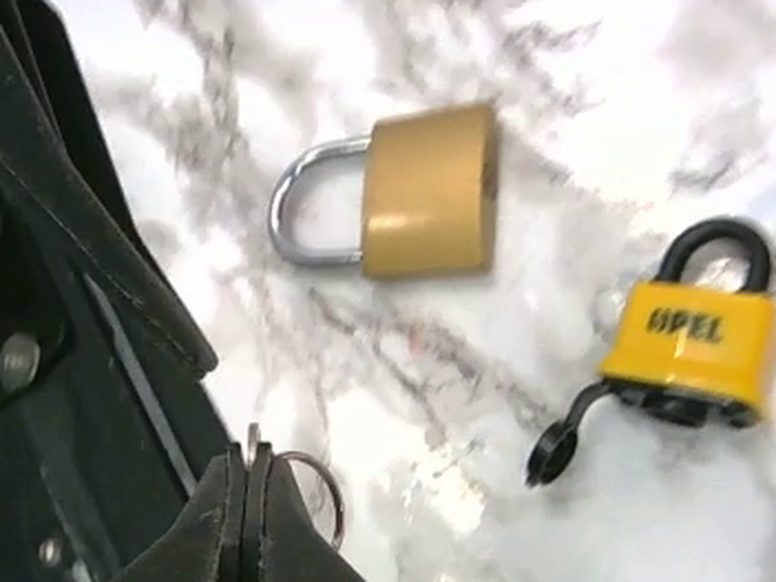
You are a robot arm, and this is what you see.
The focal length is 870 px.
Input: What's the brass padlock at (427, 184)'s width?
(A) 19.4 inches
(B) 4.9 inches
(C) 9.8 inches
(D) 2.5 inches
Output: (D) 2.5 inches
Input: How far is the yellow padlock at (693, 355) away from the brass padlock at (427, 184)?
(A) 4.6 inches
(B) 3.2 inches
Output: (A) 4.6 inches
